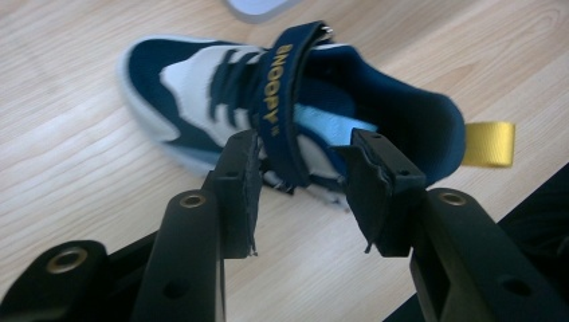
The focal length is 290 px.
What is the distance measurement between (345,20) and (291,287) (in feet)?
0.73

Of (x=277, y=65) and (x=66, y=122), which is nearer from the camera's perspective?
(x=277, y=65)

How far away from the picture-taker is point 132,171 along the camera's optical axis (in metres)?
0.21

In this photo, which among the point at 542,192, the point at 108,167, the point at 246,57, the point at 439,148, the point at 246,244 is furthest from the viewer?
the point at 542,192

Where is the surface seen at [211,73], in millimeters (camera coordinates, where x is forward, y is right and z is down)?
(171, -43, -52)

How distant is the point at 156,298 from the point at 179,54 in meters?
0.17

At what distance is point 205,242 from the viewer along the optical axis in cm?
6.3

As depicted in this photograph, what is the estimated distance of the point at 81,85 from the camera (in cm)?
21.4

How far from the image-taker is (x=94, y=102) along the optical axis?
21.3 centimetres

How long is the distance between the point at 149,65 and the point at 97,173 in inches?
3.54

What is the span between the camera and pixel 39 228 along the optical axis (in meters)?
0.20

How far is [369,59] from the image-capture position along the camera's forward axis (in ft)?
0.82

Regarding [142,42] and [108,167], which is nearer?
[142,42]

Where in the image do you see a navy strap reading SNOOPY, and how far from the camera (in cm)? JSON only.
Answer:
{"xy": [279, 101], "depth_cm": 13.7}

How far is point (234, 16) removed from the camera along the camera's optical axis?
0.24 meters

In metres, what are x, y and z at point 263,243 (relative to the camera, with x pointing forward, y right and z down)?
(0.216, -0.016, 0.061)

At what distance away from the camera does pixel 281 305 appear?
211mm

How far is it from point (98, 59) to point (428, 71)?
27.0 cm
